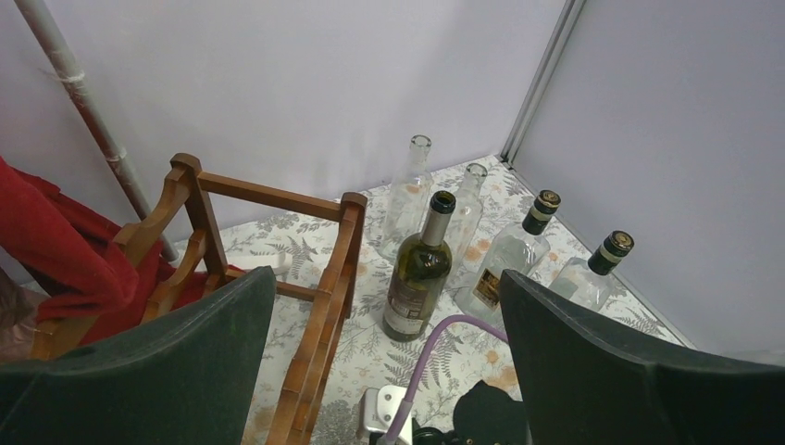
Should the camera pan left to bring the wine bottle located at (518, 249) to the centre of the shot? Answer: no
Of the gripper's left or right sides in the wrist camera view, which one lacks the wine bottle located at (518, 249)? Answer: left
